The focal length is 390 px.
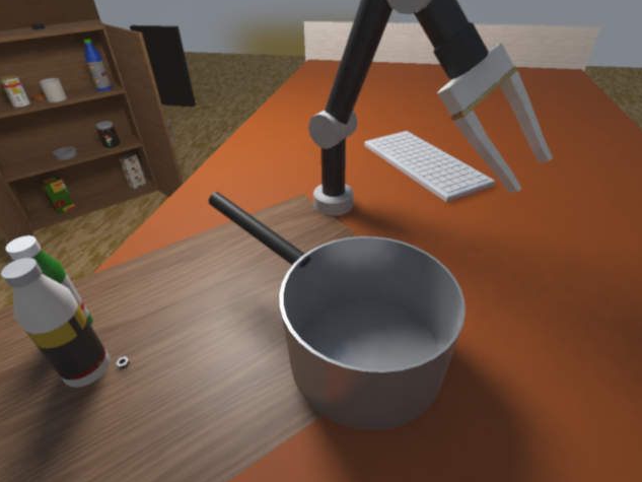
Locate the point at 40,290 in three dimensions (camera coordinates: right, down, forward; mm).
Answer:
(-288, 51, 399)

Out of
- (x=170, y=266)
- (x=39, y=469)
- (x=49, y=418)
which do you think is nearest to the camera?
(x=39, y=469)

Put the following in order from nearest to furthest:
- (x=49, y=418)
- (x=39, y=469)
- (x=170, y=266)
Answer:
(x=39, y=469) → (x=49, y=418) → (x=170, y=266)

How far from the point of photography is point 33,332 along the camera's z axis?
0.410 metres

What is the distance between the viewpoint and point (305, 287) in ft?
1.664

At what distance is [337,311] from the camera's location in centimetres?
55.5

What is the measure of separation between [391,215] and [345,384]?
0.429m

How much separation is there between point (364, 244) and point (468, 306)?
0.186m

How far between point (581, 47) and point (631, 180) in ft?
2.900

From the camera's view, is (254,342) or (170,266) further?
(170,266)

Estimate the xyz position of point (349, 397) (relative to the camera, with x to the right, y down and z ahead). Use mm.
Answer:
(28, 156, 388)

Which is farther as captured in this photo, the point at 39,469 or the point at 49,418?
the point at 49,418

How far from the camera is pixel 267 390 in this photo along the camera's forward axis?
46.6 centimetres

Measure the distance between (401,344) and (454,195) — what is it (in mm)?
384

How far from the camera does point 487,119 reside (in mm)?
1105

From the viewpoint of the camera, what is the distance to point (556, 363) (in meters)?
0.484

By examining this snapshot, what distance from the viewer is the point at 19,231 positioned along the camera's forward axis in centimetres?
178.9

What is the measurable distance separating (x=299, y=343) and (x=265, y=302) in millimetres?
204

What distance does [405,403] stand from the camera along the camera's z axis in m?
0.397

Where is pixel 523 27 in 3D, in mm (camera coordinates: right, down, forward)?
(745, -782, 1428)

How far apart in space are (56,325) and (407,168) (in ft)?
2.275

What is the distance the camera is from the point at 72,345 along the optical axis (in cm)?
43.8
